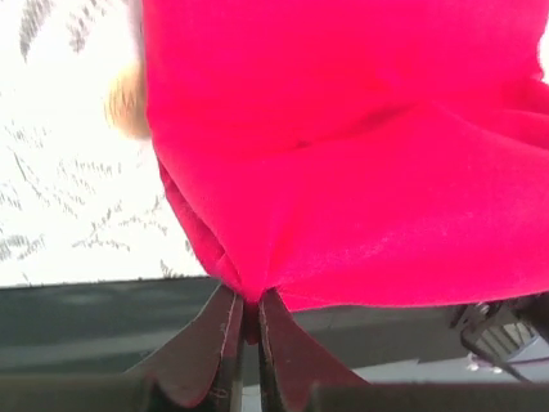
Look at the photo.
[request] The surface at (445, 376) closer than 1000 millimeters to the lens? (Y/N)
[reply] Y.
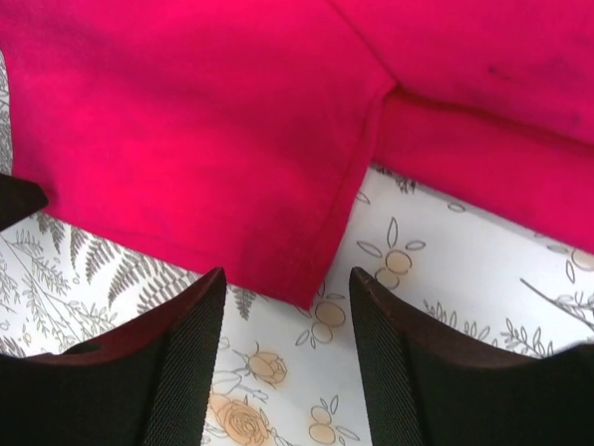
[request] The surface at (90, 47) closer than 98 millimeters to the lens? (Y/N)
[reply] N.
